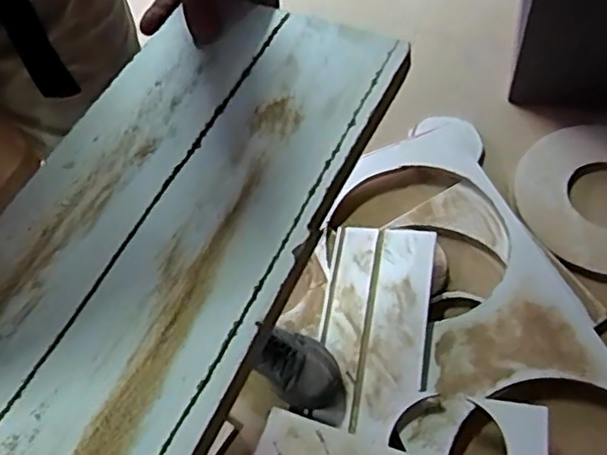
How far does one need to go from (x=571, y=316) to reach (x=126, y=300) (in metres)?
0.949

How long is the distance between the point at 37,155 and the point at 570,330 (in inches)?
34.05

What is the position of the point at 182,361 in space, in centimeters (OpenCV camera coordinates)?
(-5.3, 5.9, 27.2)

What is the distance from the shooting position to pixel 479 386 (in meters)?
0.982

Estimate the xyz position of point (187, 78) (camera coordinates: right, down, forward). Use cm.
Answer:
(-6.9, -8.8, 36.5)

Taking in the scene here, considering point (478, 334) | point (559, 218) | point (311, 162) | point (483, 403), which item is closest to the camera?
point (311, 162)

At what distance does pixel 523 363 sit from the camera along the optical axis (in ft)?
3.213

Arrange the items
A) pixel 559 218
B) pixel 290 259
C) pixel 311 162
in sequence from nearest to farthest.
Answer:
pixel 290 259 → pixel 311 162 → pixel 559 218

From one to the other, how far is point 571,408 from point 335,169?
0.863 meters

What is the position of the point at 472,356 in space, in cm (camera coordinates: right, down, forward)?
(29.0, 22.1, 101.1)

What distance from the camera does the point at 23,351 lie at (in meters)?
0.284

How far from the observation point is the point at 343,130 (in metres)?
0.331

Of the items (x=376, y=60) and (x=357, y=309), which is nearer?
(x=376, y=60)

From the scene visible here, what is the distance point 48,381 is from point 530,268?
99.2 cm

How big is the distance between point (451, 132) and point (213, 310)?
3.499ft

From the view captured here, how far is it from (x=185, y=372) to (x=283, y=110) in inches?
6.07

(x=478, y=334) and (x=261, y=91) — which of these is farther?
(x=478, y=334)

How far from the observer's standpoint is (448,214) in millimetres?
1202

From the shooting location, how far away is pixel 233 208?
0.316 m

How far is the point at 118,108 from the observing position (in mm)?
358

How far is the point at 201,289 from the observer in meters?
0.290

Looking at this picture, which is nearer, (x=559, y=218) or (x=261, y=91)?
(x=261, y=91)

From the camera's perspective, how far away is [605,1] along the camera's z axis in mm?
999
